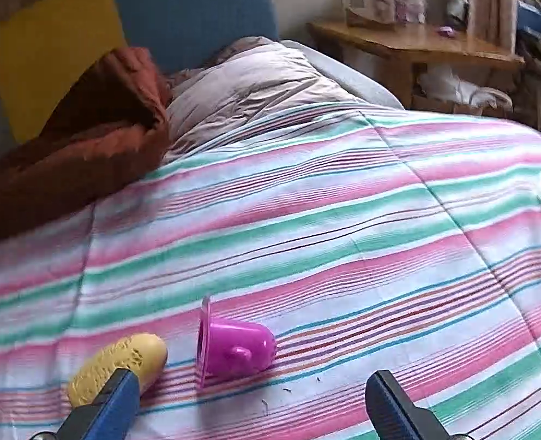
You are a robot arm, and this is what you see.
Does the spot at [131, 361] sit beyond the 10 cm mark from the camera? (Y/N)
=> Y
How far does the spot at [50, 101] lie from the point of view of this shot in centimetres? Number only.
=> 69.4
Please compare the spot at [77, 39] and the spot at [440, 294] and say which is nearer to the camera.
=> spot at [440, 294]
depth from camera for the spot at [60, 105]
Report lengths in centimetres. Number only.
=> 49.8
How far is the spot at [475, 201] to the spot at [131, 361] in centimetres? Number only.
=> 31.6
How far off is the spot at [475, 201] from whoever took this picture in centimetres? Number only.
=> 28.0
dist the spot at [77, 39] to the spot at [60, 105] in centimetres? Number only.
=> 30.7
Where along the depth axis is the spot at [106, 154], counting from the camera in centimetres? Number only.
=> 30.6
